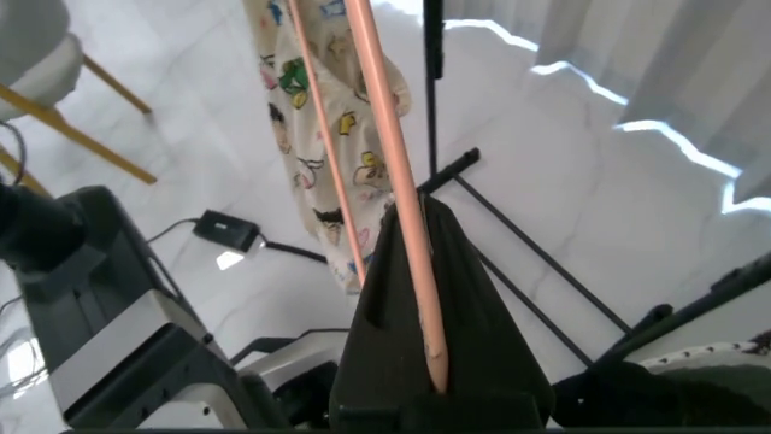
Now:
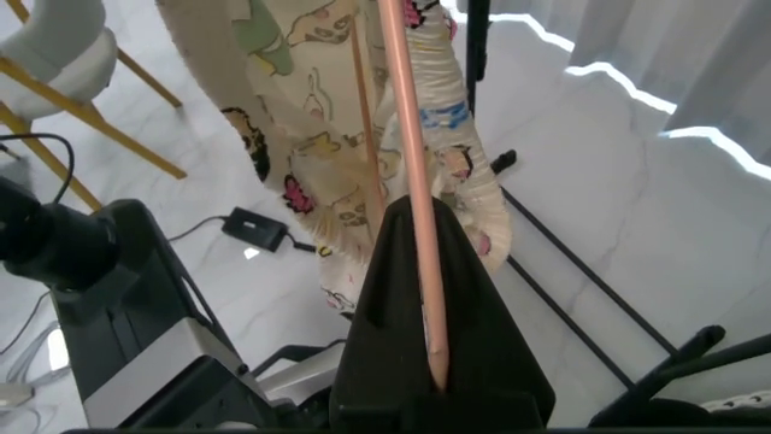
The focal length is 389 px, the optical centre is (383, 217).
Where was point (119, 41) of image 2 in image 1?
[86, 47]
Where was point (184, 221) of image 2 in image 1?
[155, 224]
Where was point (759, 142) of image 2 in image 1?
[702, 134]
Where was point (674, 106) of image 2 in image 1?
[626, 101]
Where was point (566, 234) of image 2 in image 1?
[528, 225]
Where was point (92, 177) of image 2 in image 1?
[58, 184]
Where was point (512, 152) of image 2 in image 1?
[476, 150]
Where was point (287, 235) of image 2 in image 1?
[259, 235]
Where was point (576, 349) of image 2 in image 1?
[539, 332]
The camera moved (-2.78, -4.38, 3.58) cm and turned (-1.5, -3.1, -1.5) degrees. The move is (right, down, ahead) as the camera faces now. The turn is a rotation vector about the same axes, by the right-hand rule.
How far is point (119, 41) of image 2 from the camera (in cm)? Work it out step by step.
Same point in image 1: (86, 47)
Lens distortion: small
Without the rotation = (86, 47) rotated by (1.5, 3.1, 1.5) degrees = (119, 34)
Shift in y = 34 - 41 = -7 px, too small to triangulate
Depth by eye ≈ 199.2 cm
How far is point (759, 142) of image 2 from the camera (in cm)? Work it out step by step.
Same point in image 1: (702, 134)
Lens distortion: too large to triangulate
Depth by eye ≈ 109.4 cm
